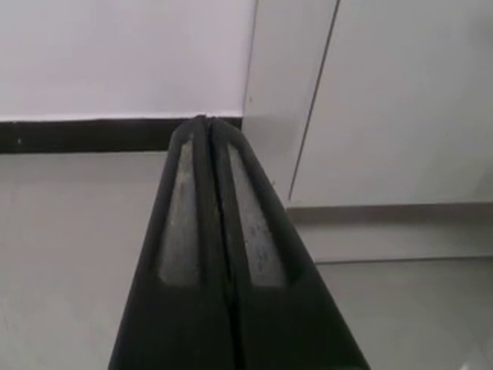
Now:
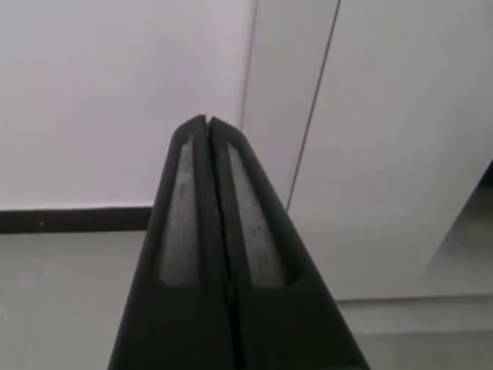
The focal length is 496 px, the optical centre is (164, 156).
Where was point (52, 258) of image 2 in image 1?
[32, 179]
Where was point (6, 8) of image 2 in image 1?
out of view
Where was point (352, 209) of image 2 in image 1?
[410, 49]
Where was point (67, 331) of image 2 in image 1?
[49, 257]
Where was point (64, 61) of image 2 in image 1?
out of view
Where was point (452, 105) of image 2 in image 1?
out of view
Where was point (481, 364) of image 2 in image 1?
out of view
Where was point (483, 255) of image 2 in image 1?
out of view
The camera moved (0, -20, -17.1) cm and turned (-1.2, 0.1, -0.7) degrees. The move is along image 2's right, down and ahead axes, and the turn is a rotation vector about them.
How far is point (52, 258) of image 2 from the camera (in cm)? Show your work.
Same point in image 1: (32, 179)
Lens distortion: small
With the camera's turn undone = (32, 179) rotated by (1.2, -0.1, 0.7) degrees = (31, 167)
Shift in y = 167 - 258 = -91 px
Pixels from centre = 167 - 156 = 11 px
Depth = (focal length · move down - pixels from centre · move ahead) / shift = (496 · (-20) - 11 · (-17.1)) / (-91) = (-9920 - (-188.1)) / (-91) = -9731.9 / (-91) = 106.9 cm
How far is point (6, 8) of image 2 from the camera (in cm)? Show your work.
Same point in image 1: out of view, so can't triangulate
Estimated depth ≈ 77.4 cm
